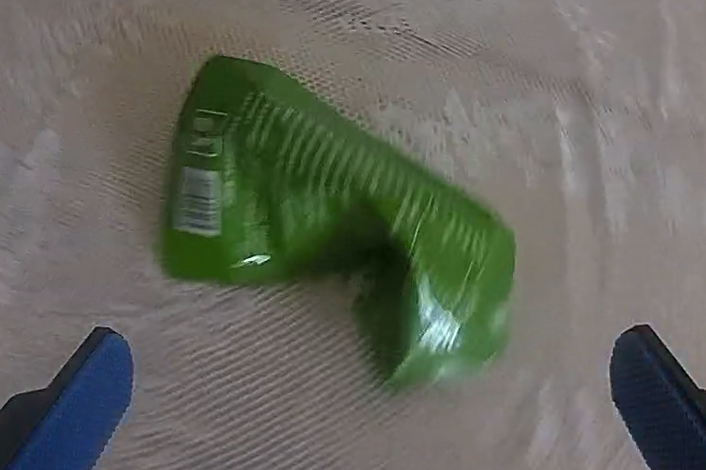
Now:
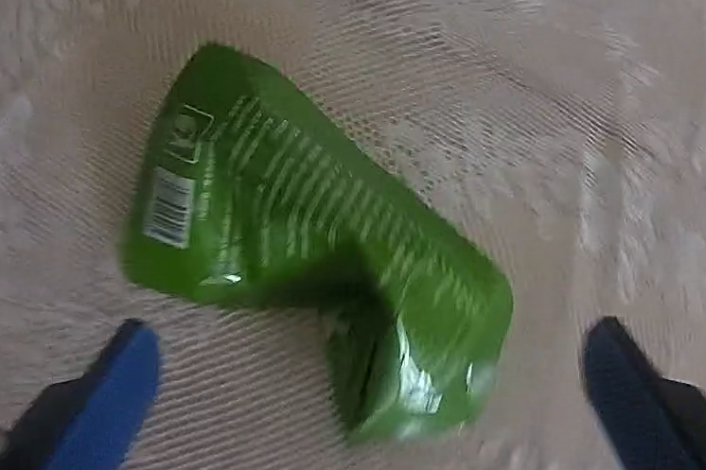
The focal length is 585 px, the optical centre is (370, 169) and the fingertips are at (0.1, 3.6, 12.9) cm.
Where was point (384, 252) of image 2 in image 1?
[392, 204]
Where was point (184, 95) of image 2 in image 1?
[198, 103]
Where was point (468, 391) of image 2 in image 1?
[488, 327]
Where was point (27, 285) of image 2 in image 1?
[73, 294]
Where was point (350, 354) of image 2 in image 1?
[378, 311]
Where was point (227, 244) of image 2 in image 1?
[253, 226]
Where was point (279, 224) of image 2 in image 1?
[298, 195]
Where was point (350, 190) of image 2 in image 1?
[355, 157]
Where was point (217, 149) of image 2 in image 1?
[234, 141]
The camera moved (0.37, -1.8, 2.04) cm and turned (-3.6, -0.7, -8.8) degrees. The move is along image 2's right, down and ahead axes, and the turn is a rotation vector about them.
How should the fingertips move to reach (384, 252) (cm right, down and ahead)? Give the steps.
Match in image 1: (392, 204)
Lens distortion: small
With the camera's turn undone = (392, 204) rotated by (3.6, 0.7, 8.8) degrees = (396, 171)
Disparity in y = 171 - 252 = -81 px
Pixels from centre = 171 - 169 = 2 px
Depth = (focal length · move down - pixels from centre · move ahead) / disparity = (585 · (-1.8) - 2 · 2.04) / (-81) = (-1053 - 4.08) / (-81) = -1057.08 / (-81) = 13.1 cm
Right of the camera = (x - centre x) · depth / focal length = (384 - 370) · 13.1 / 585 = 0.3 cm
Down from the camera = (y - centre y) · depth / focal length = (252 - 169) · 13.1 / 585 = 1.9 cm
From the fingertips = (right, down, depth) - fingertips = (0.3, 1.9, 13.1) - (0.1, 3.6, 12.9) = (0.2, -1.7, 0.2) cm
Between the fingers? maybe
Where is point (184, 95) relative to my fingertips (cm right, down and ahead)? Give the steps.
Match in image 1: (198, 103)
Lens distortion: small
With the camera's turn undone = (198, 103) rotated by (3.6, 0.7, 8.8) degrees = (219, 41)
Disparity in y = 41 - 95 = -54 px
Pixels from centre = 41 - 169 = -128 px
Depth = (focal length · move down - pixels from centre · move ahead) / disparity = (585 · (-1.8) - (-128) · 2.04) / (-54) = (-1053 - (-261.12)) / (-54) = -791.88 / (-54) = 14.7 cm
Right of the camera ≈ -4.8 cm
Down from the camera ≈ -1.9 cm
From the fingertips = (right, down, depth) - fingertips = (-4.8, -1.9, 14.7) - (0.1, 3.6, 12.9) = (-4.9, -5.5, 1.8) cm
Between the fingers? no
